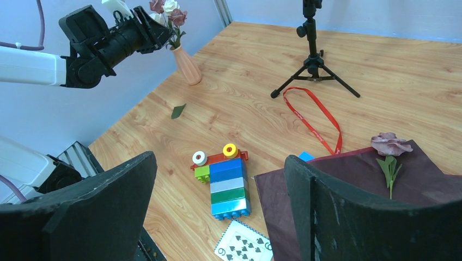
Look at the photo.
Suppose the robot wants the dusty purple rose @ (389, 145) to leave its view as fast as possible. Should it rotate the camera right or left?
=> left
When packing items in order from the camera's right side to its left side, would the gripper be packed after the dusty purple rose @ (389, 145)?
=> yes
